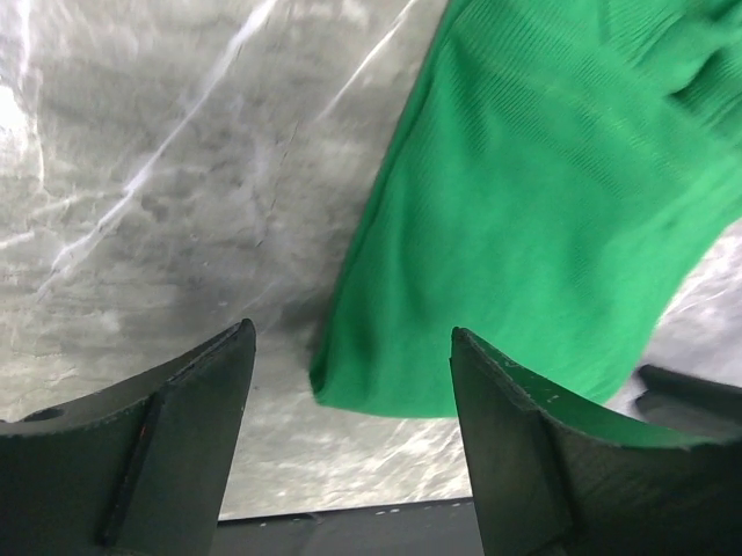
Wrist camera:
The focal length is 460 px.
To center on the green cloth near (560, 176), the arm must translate right.
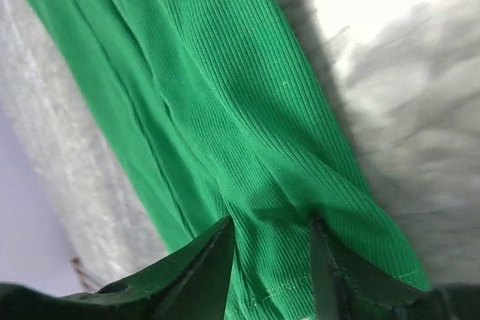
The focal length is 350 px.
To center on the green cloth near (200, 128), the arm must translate left.
